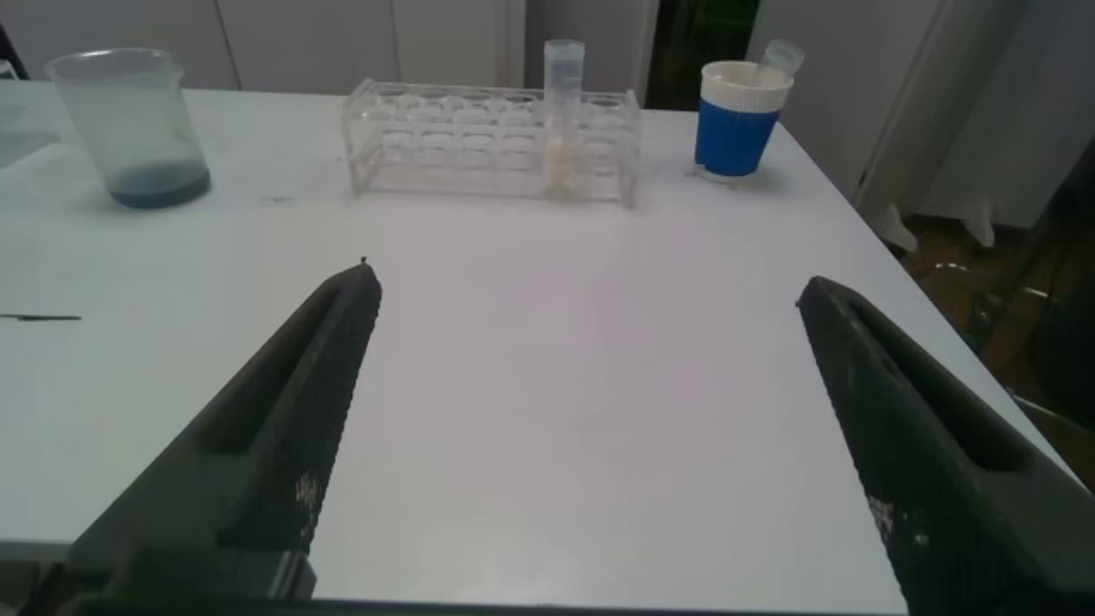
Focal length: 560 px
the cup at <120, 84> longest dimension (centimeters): 11.8
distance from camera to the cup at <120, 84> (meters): 0.382
